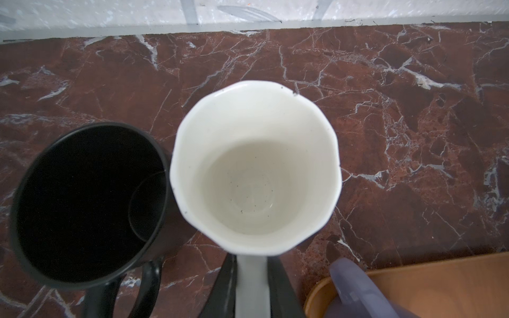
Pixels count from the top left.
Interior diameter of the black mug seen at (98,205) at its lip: 76 mm
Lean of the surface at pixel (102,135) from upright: 11°
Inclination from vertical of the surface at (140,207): 87°
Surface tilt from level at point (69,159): 81°
